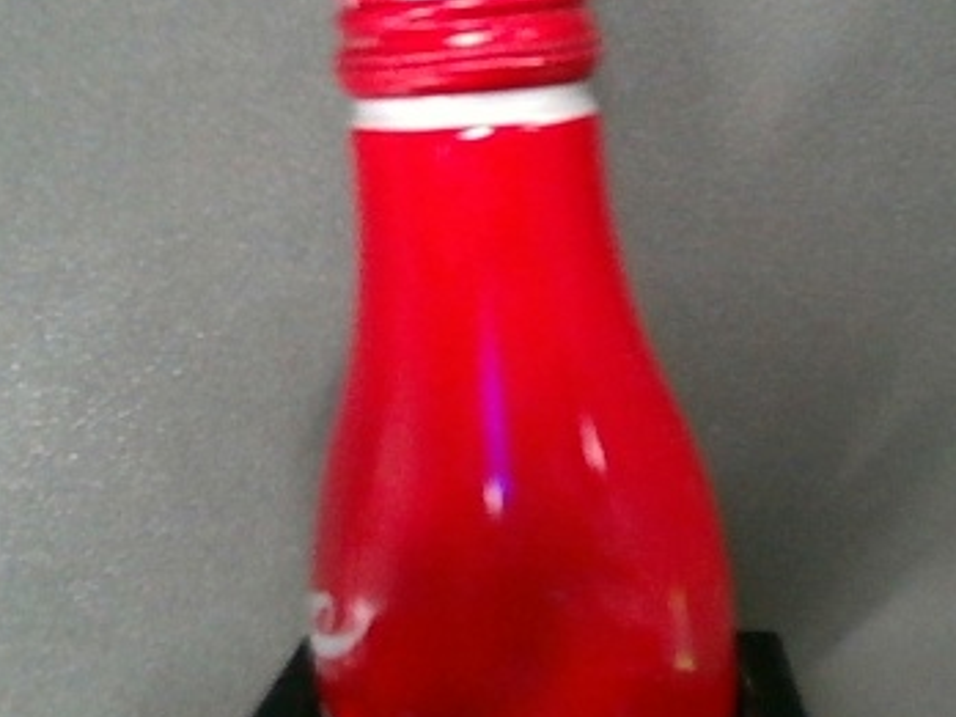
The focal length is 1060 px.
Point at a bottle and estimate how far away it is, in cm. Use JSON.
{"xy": [523, 605], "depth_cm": 11.5}
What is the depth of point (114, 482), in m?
0.148
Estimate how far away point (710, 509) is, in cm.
13.0
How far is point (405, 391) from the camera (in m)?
0.117
